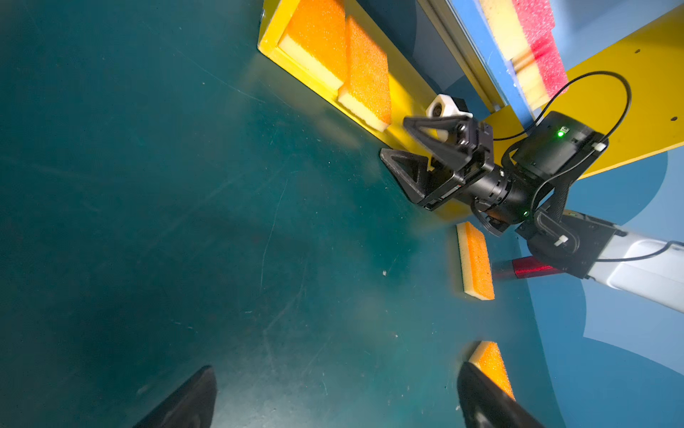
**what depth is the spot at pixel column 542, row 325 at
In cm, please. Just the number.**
61.9

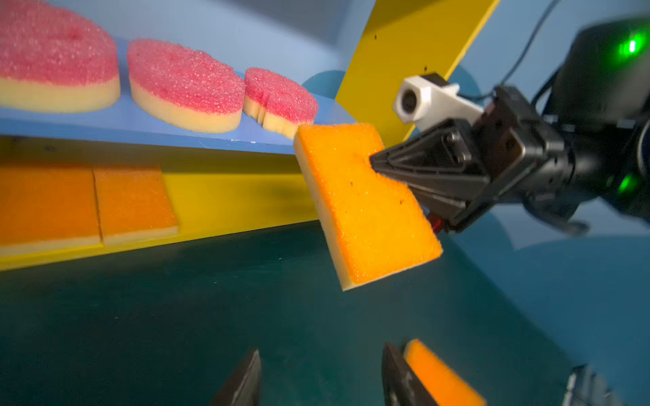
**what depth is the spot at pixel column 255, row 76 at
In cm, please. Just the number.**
26.8

